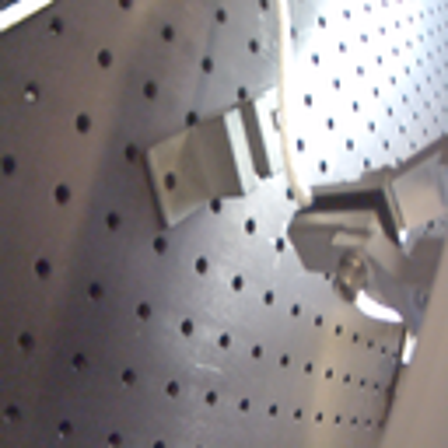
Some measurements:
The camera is 155mm above the table.
